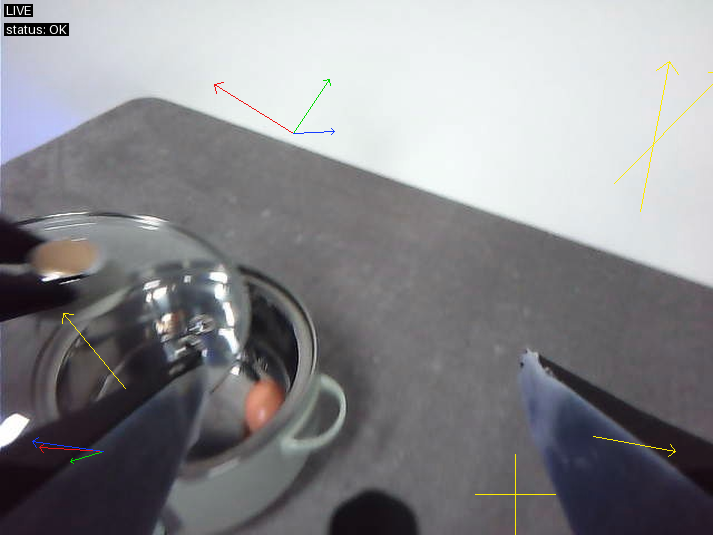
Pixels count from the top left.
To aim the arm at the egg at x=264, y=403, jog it 92 mm to the left and 213 mm down.
